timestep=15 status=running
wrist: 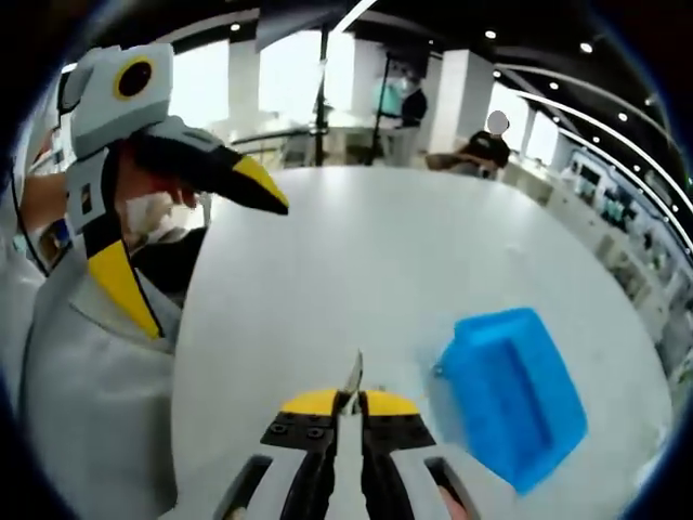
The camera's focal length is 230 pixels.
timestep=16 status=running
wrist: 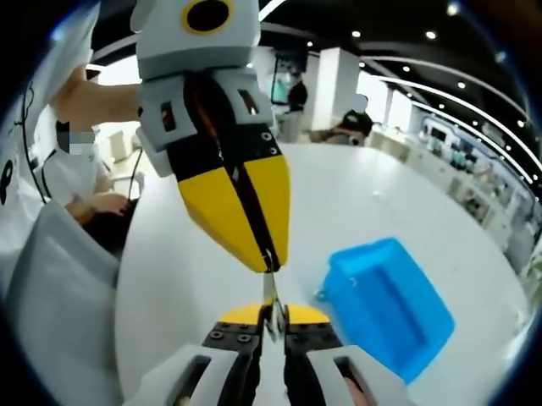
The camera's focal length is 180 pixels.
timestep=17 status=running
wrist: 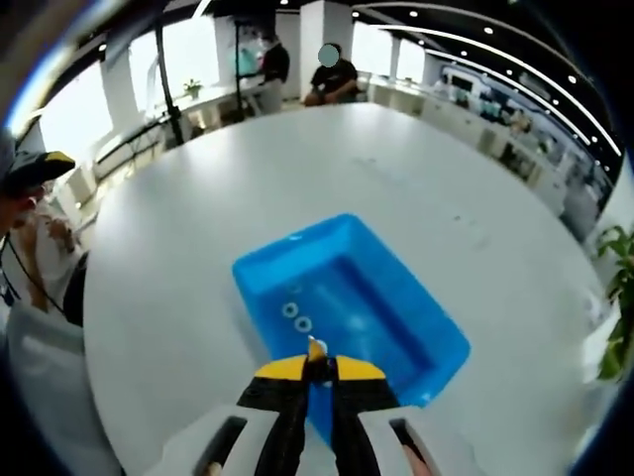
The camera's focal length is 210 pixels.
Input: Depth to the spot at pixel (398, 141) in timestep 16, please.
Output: approximately 210.8 centimeters
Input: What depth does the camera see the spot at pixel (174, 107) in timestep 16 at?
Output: approximately 7.0 centimeters
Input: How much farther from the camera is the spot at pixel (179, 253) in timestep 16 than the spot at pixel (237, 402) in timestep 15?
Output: 6.9 centimeters
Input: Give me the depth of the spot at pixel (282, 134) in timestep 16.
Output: approximately 200.9 centimeters
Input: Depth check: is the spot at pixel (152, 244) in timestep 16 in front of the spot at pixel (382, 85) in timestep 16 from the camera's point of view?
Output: yes
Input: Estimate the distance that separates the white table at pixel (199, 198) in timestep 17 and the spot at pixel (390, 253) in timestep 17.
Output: approximately 31.7 centimeters
